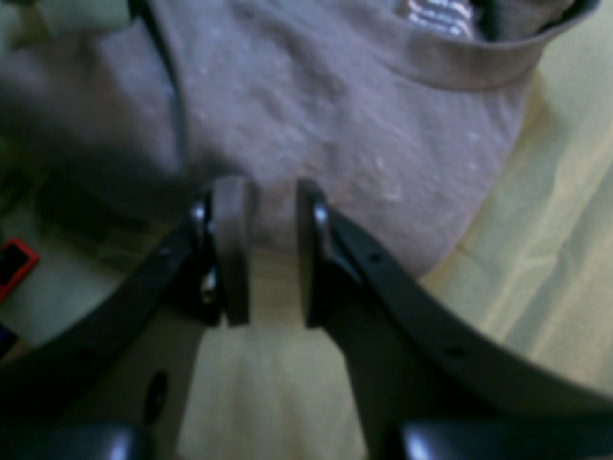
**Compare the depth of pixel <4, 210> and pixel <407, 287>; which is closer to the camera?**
pixel <407, 287>

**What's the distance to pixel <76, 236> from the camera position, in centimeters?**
17.5

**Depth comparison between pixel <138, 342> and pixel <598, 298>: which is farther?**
pixel <598, 298>

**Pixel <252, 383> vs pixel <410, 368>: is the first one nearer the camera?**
No.

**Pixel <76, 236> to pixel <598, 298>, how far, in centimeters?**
29.3

